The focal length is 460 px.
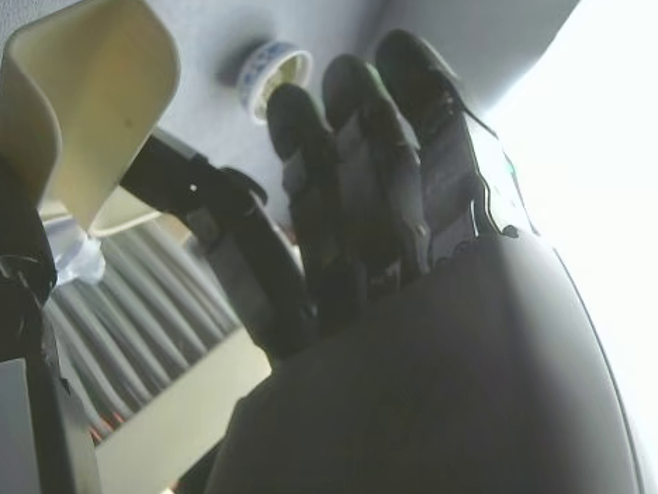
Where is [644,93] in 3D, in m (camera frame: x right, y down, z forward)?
(0.185, -0.090, 0.270)

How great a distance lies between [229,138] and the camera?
266 mm

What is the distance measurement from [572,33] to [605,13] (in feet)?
0.068

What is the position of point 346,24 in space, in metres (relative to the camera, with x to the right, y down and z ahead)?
(0.011, -0.134, 0.280)

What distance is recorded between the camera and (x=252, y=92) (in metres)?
0.219

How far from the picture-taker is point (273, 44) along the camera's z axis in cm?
22.1

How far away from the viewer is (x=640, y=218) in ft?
1.065

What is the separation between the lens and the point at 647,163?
0.973 feet

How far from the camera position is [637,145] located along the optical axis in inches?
11.52

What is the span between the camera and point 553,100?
29.9 centimetres

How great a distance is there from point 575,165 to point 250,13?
0.241 m

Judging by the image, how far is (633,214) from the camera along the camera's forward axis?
12.79 inches

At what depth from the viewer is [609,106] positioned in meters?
0.285

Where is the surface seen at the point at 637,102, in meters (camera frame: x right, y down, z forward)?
(0.184, -0.087, 0.275)

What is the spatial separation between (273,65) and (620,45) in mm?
197
